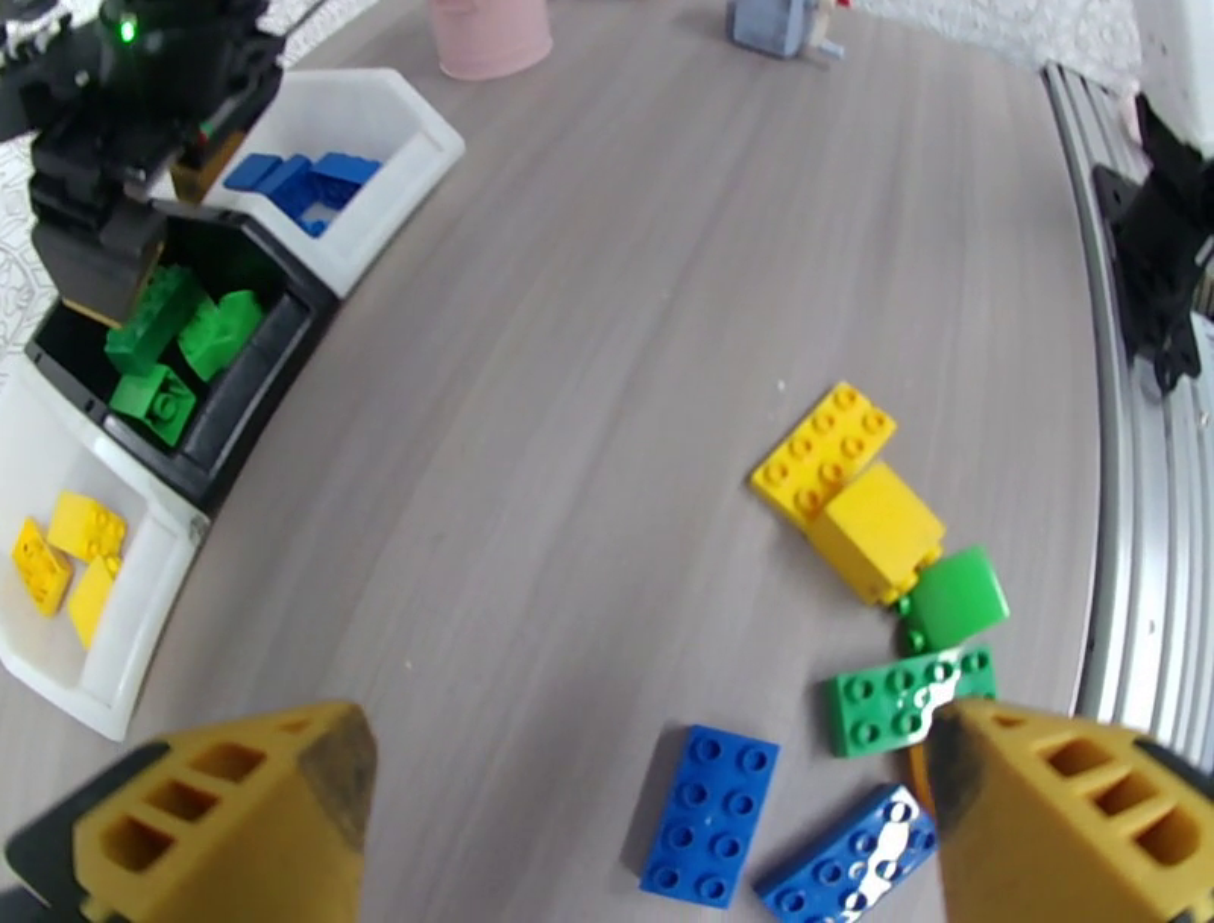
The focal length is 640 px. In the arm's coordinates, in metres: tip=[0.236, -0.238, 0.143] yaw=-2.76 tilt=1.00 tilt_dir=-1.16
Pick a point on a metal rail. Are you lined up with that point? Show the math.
Metal rail: at (1140, 501)
Spot straight below the gripper: (656, 761)
Gap right in the picture ≈ 0.253 m
Gap up in the picture ≈ 0.090 m
Picture right, in the arm's axes = (cos(yaw), sin(yaw)) = (cos(-2.76), sin(-2.76)) = (-0.928, -0.372)
Picture up, in the arm's axes = (-sin(yaw), cos(yaw)) = (0.372, -0.928)
Move = gap right * picture right + gap up * picture up = 0.253 * (-0.928, -0.372) + 0.090 * (0.372, -0.928) = (-0.201, -0.178) m
New position = tip + move = (0.236, -0.238) + (-0.201, -0.178) = (0.035, -0.416) m
Distance to move = sqrt((-0.201)^2 + (-0.178)^2) = 0.268 m
Lined up (within 0.02 m)? 0.268 >= 0.02, so no
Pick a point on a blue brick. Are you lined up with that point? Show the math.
Blue brick: at (712, 812)
Spot straight below the gripper: (656, 761)
Gap right in the picture ≈ 0.019 m
Gap up in the picture ≈ -0.020 m
Picture right, in the arm's axes = (cos(yaw), sin(yaw)) = (cos(-2.76), sin(-2.76)) = (-0.928, -0.372)
Picture up, in the arm's axes = (-sin(yaw), cos(yaw)) = (0.372, -0.928)
Move = gap right * picture right + gap up * picture up = 0.019 * (-0.928, -0.372) + (-0.020) * (0.372, -0.928) = (-0.025, 0.011) m
New position = tip + move = (0.236, -0.238) + (-0.025, 0.011) = (0.211, -0.227) m
Distance to move = sqrt((-0.025)^2 + 0.011^2) = 0.027 m
Lined up (within 0.02 m)? 0.027 >= 0.02, so no
